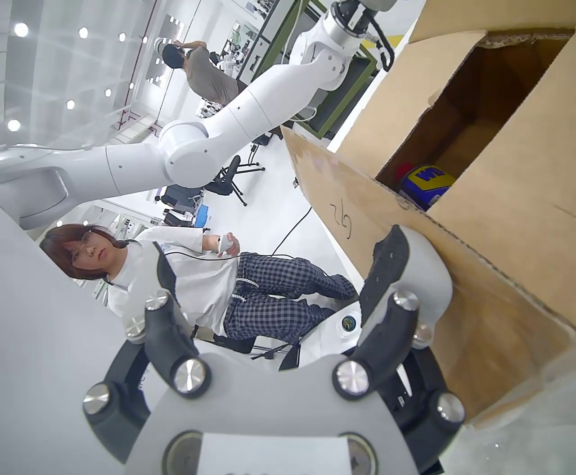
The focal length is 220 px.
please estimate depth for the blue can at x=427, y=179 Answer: About 10in
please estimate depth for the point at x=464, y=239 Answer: About 5in
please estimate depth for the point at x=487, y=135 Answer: About 11in
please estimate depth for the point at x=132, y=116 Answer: About 208in
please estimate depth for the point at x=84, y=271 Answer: About 29in
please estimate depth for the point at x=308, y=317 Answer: About 31in
